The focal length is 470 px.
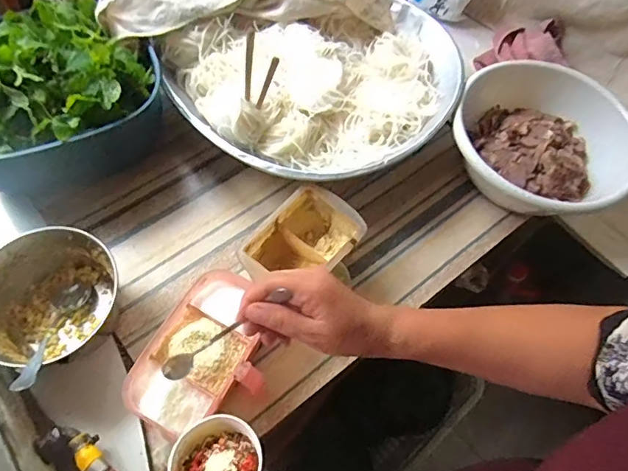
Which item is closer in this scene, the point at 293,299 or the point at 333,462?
the point at 293,299

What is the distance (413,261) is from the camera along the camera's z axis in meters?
0.634

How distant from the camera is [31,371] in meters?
0.455

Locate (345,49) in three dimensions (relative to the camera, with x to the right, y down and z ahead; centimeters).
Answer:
(4.8, -28.6, 73.2)

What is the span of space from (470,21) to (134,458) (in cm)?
87.2

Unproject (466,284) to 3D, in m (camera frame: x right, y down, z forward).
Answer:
(0.277, 0.090, 0.865)

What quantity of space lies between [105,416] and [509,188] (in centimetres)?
56.1

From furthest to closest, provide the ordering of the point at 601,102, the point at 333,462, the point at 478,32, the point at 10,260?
the point at 333,462 → the point at 478,32 → the point at 601,102 → the point at 10,260

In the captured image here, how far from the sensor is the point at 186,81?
27.39 inches

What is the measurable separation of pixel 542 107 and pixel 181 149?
55.1 cm

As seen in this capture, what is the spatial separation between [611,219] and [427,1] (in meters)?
0.481

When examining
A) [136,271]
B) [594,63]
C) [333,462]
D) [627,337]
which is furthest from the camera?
[333,462]

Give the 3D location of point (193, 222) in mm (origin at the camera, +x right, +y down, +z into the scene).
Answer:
(-167, -17, 649)

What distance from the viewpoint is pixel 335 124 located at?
0.672 meters

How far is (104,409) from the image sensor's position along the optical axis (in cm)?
55.0

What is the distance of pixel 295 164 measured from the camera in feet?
2.091

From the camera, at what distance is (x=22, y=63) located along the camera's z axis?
56.4 cm

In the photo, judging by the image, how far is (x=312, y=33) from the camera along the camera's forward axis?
0.709 meters

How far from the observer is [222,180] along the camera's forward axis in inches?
27.24

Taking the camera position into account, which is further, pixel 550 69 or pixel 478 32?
pixel 478 32

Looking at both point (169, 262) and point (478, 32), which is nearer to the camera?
point (169, 262)

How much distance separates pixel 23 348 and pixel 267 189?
35.3 cm

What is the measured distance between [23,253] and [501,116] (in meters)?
0.697
